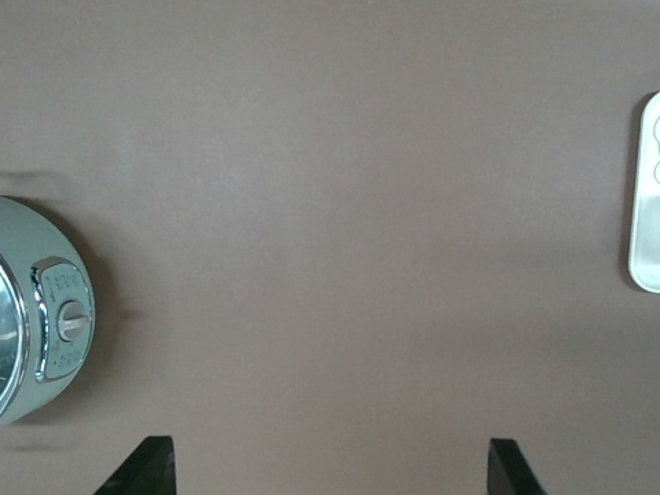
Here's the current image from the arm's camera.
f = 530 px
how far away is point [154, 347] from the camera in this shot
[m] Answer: Point [154, 347] sits about 0.622m away.
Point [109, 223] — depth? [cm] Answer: Maybe 61.6cm.
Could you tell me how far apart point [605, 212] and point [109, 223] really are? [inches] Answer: That's roughly 21.9in.
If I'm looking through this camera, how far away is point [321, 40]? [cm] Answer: Roughly 58.4cm from the viewpoint.
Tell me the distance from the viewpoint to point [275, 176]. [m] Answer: It's roughly 0.598m from the lens.
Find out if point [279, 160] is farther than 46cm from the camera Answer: Yep.
